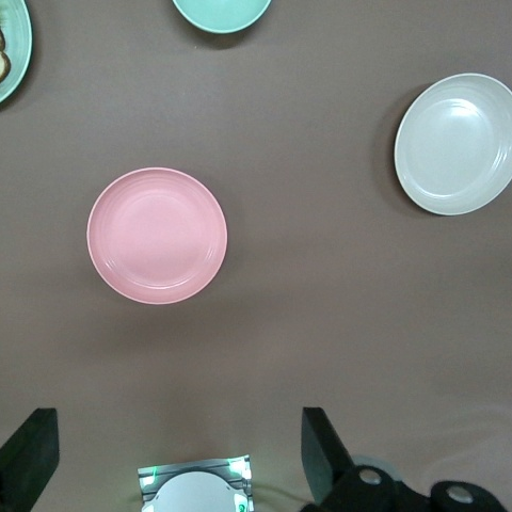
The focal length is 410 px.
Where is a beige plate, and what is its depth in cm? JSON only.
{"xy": [461, 144], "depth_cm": 60.3}
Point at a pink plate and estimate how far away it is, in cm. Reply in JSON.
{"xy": [158, 235], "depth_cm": 61.0}
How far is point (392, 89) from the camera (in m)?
0.583
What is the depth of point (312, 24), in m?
0.554
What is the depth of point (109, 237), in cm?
60.3
